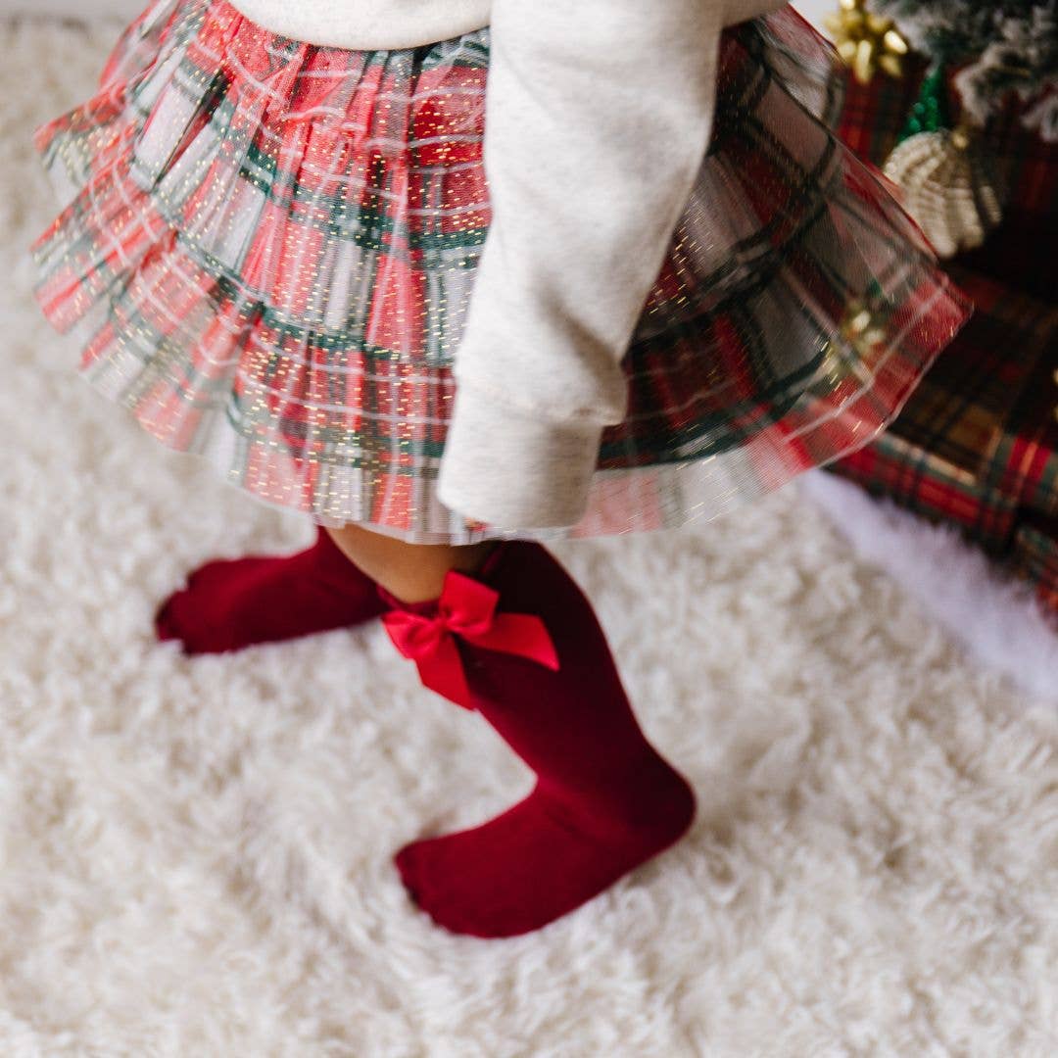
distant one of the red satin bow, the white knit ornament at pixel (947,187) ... the white knit ornament
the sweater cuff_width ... 6.1 centimeters
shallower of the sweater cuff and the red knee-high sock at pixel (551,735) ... the sweater cuff
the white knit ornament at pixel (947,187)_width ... 5.9 centimeters
